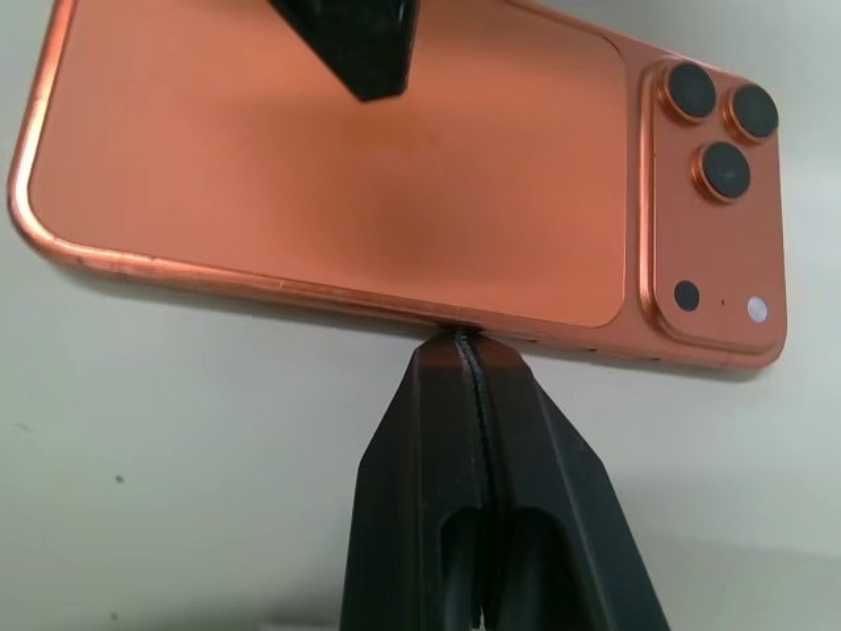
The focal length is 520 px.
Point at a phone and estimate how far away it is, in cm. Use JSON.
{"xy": [217, 163], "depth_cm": 9.1}
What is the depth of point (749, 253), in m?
0.120
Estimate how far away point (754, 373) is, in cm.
12.6
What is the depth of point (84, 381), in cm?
8.8
